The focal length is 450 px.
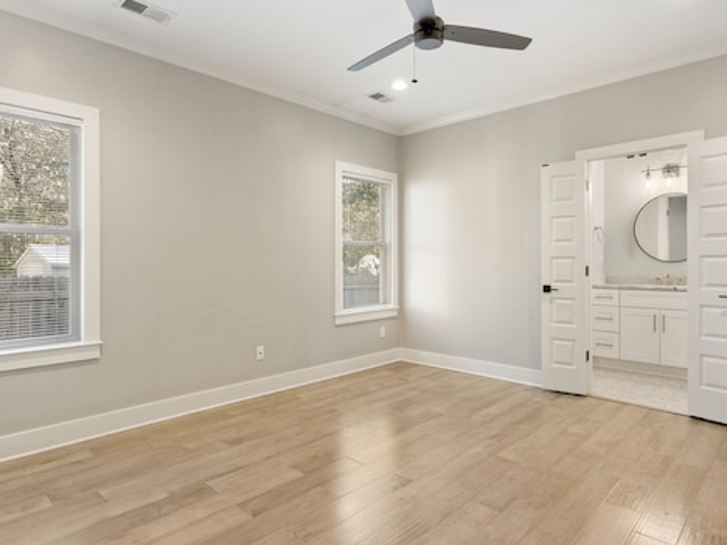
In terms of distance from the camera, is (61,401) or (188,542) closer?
(188,542)

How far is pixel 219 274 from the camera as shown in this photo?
13.6ft

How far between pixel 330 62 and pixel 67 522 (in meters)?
3.59

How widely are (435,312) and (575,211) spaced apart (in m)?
2.04

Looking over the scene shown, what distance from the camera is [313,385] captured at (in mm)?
4689

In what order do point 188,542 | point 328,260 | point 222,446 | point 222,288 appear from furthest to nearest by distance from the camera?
point 328,260
point 222,288
point 222,446
point 188,542

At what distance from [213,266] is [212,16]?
6.41 ft

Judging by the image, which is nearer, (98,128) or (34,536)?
(34,536)

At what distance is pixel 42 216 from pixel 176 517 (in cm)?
226

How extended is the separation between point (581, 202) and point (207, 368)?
372cm

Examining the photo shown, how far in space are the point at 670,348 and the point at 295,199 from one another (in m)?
4.33

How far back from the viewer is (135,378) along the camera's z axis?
3665 millimetres

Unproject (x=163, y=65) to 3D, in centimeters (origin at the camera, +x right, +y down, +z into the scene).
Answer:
(-159, -167, 377)

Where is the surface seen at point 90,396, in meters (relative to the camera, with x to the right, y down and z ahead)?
(-1.94, 0.89, 3.46)

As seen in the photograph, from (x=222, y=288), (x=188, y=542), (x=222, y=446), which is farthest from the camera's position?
(x=222, y=288)

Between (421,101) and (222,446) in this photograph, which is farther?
(421,101)

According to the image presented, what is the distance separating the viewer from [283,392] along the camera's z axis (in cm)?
450

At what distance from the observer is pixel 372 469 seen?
2.79 metres

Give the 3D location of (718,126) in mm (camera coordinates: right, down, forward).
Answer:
(2826, -1163, 3349)

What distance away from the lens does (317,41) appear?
353cm

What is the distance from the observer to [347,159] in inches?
204

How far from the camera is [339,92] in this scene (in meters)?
4.58

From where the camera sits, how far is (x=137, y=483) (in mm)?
2744
